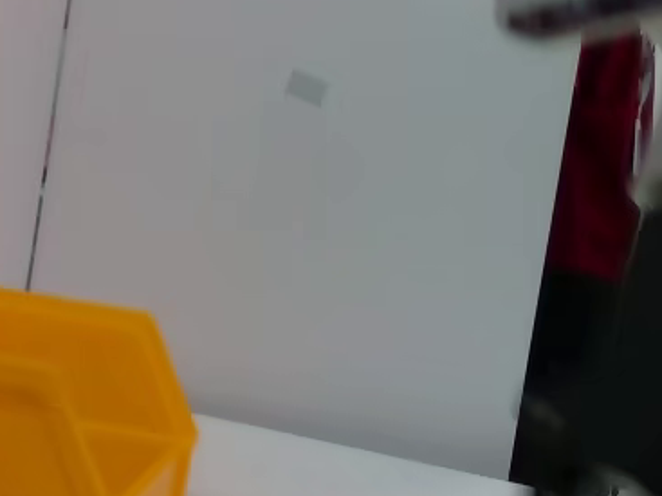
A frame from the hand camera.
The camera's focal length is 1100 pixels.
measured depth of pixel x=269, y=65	845 millimetres
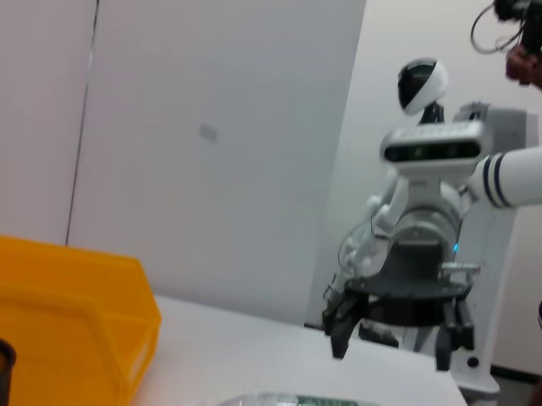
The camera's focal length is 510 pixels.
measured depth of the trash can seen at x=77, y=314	412 millimetres
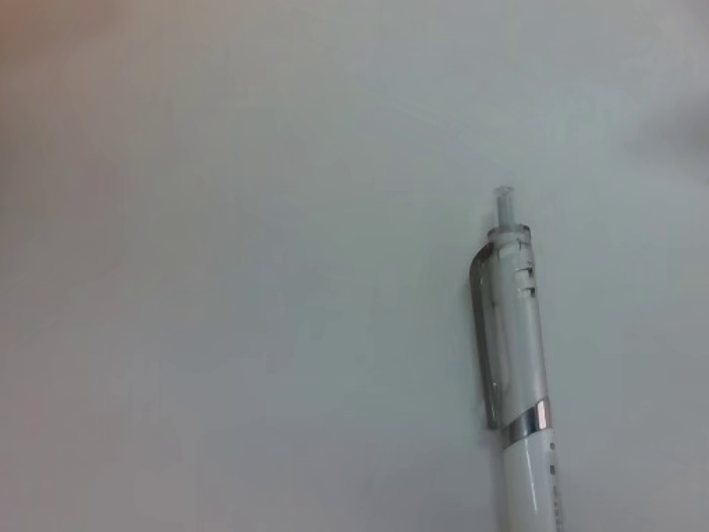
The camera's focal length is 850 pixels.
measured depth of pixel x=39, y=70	248 millimetres
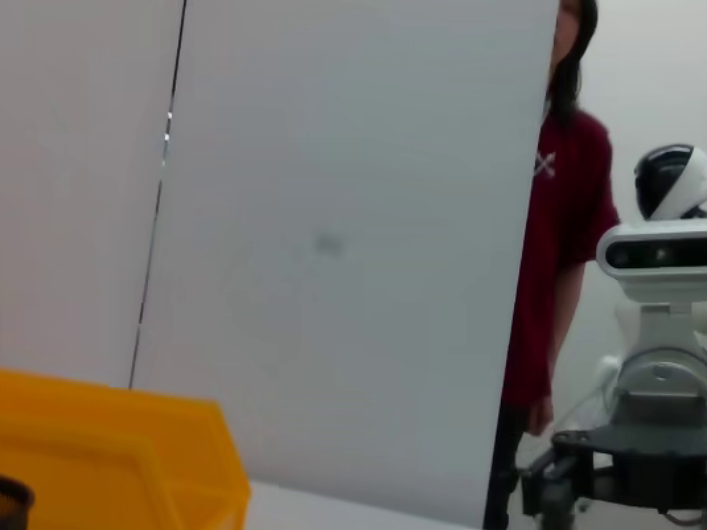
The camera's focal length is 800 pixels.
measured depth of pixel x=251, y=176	871 millimetres
